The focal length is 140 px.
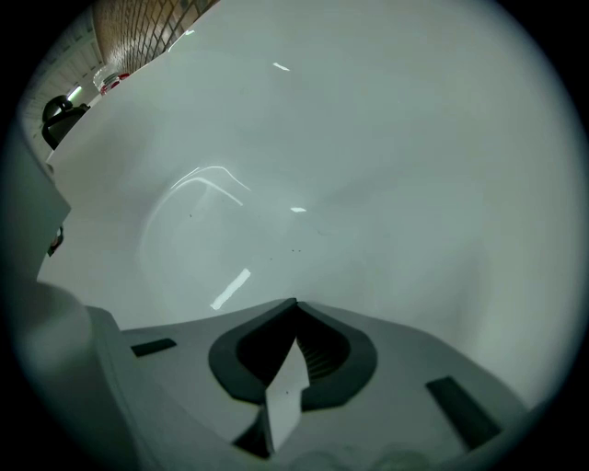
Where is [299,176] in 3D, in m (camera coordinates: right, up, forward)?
(0.007, 0.107, 0.248)

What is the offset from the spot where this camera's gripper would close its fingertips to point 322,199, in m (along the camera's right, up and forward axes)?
(0.053, 0.112, 0.126)

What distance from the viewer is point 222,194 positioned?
31.8 centimetres

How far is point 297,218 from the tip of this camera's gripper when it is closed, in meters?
0.178

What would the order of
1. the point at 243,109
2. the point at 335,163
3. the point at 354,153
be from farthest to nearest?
the point at 243,109, the point at 335,163, the point at 354,153

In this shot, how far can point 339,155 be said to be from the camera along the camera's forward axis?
185 millimetres

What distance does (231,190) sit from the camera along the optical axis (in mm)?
315

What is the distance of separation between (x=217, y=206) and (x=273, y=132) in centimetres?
21.4

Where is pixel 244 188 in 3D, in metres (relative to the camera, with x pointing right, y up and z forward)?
(-0.122, 0.107, 0.308)

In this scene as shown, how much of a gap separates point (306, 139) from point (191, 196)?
0.351m

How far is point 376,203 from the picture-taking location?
0.170 metres

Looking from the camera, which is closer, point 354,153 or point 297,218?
point 354,153

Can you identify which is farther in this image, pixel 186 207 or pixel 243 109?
pixel 186 207

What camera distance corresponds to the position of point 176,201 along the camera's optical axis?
0.350 metres

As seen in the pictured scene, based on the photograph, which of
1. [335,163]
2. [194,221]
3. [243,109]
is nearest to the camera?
[335,163]

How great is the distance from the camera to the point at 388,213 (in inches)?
6.24

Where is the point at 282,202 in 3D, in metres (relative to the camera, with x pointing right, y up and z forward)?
(-0.026, 0.062, 0.279)

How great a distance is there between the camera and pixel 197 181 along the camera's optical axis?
13.79 inches

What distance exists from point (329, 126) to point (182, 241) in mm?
408

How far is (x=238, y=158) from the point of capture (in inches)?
11.80

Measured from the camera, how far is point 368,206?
17.9 centimetres

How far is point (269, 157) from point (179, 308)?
0.409m

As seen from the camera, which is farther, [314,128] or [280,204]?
[280,204]

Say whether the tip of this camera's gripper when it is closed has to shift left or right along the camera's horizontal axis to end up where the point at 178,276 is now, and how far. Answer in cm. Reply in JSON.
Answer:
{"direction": "left", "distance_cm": 28.5}

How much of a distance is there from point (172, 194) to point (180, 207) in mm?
93

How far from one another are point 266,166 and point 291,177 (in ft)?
0.218
